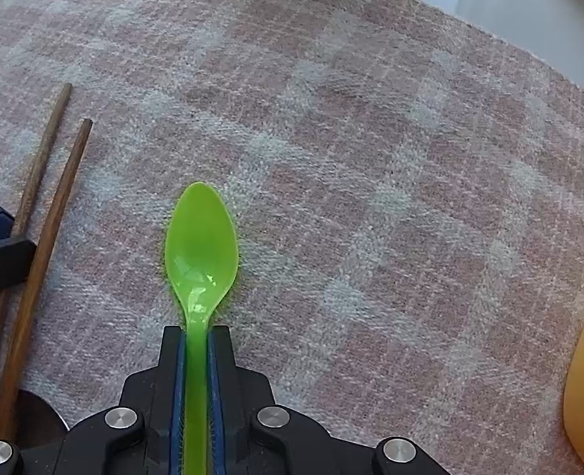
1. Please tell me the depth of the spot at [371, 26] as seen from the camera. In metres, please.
approx. 0.164 m
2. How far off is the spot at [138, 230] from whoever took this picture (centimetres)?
approx. 13.5 cm
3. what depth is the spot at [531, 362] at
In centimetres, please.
approx. 12.5 cm
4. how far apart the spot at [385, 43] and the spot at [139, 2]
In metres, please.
approx. 0.120 m
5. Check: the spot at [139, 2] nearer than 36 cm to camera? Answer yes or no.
yes
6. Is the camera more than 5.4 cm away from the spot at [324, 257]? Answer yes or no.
yes
